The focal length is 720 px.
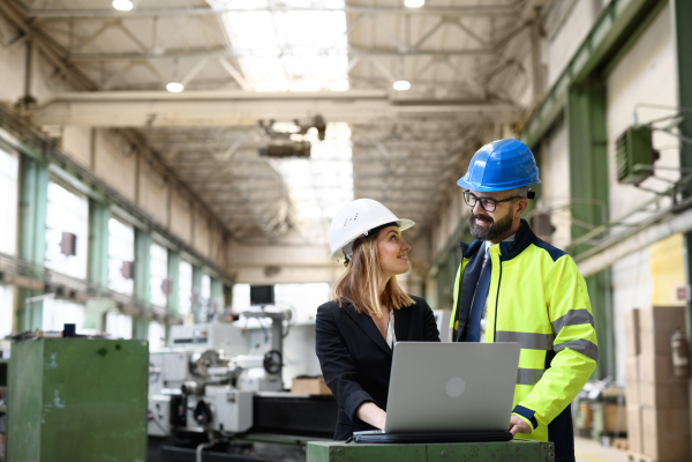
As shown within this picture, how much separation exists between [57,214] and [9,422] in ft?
41.2

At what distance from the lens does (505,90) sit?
57.6 feet

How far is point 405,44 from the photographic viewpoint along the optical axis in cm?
1427

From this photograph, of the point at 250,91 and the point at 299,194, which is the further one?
the point at 299,194

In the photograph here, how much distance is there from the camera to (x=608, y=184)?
11.5m

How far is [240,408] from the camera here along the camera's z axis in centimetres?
766

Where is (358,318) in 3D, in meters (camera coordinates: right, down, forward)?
(0.04, 0.32, 2.62)

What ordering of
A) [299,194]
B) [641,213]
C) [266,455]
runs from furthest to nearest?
[299,194]
[641,213]
[266,455]

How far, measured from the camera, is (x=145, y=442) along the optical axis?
5.45m

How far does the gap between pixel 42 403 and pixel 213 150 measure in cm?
1775

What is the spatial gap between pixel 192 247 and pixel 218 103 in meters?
14.2

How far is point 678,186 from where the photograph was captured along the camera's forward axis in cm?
824

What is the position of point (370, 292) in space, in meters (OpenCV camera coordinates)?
(0.09, 0.23, 2.66)

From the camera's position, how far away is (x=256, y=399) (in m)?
7.84

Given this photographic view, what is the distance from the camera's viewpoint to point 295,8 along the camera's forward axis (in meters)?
12.7

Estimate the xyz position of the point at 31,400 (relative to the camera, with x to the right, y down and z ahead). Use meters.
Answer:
(-2.22, 1.19, 5.10)

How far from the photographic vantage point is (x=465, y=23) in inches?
573

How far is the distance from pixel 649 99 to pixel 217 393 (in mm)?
6808

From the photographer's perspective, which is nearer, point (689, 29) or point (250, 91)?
point (689, 29)

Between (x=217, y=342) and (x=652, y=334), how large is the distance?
513 centimetres

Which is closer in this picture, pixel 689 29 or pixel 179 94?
pixel 689 29

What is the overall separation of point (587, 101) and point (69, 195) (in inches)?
491

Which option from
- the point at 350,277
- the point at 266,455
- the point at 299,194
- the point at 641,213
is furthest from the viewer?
the point at 299,194
